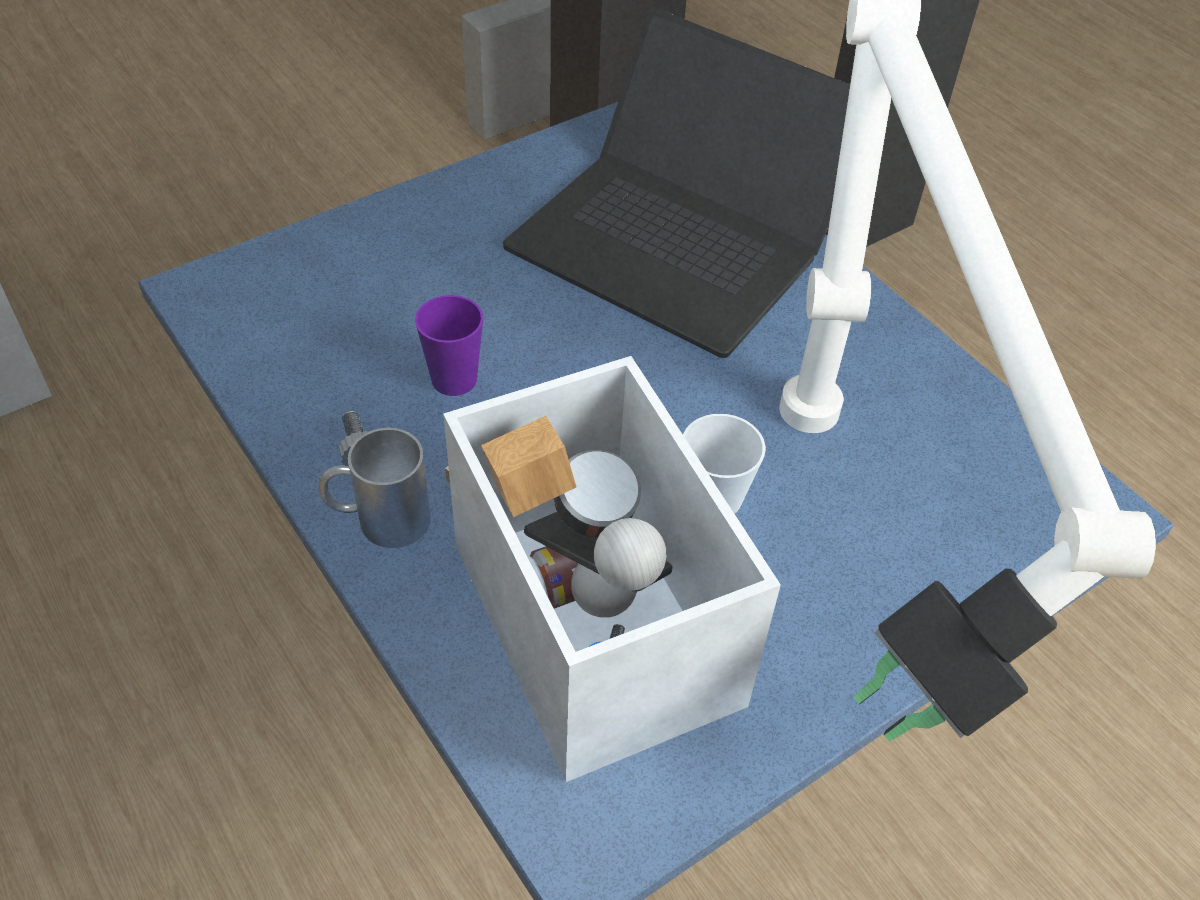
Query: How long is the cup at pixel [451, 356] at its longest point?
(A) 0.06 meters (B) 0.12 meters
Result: (B)
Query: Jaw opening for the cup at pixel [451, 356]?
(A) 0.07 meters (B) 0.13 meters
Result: (A)
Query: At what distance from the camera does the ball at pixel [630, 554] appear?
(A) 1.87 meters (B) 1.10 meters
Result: (B)
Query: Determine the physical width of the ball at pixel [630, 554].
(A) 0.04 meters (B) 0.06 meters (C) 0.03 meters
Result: (B)
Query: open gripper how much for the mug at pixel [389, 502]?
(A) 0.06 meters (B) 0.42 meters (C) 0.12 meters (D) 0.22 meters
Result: (C)
